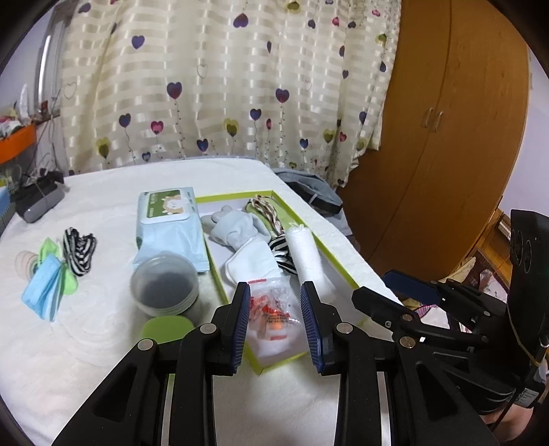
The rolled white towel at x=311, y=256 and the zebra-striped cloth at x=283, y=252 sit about 3.7 cm from each other.
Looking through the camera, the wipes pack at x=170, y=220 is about 22.4 cm away.
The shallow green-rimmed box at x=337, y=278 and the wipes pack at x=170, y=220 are 22.5 cm apart.
